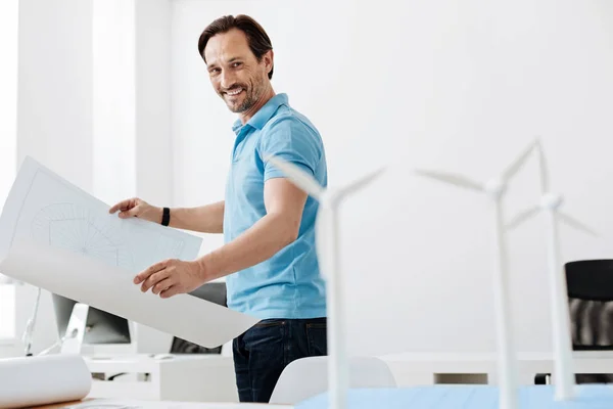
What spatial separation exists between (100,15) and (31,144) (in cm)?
115

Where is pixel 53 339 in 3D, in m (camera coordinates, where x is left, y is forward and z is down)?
(1.42, 4.18, 0.76)

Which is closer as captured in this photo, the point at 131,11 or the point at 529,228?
the point at 529,228

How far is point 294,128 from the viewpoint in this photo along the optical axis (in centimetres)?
157

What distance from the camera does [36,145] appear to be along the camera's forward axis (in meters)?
4.20

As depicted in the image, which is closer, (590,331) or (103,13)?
(590,331)

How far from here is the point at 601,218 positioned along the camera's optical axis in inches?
147

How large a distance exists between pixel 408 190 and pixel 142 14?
2.11 meters

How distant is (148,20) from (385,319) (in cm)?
247

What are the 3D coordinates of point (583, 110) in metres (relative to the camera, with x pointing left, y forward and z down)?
(-1.43, 3.84, -0.48)

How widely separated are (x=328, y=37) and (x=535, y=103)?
130 cm

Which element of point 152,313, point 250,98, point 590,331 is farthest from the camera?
point 590,331

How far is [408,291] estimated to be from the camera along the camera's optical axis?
4062mm

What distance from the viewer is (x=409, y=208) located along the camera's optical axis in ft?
13.5

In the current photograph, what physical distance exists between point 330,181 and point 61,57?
177 cm

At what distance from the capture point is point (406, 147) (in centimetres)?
418

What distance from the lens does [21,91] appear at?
162 inches

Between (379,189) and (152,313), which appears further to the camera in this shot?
(379,189)

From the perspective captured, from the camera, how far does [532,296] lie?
12.5ft

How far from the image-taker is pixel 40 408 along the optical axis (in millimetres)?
1285

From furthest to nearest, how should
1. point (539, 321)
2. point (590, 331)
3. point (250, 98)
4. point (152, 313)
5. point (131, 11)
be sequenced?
point (131, 11)
point (539, 321)
point (590, 331)
point (250, 98)
point (152, 313)

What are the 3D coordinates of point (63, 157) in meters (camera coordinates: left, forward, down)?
(1.45, 4.45, -0.28)

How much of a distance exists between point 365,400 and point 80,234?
2.50 ft
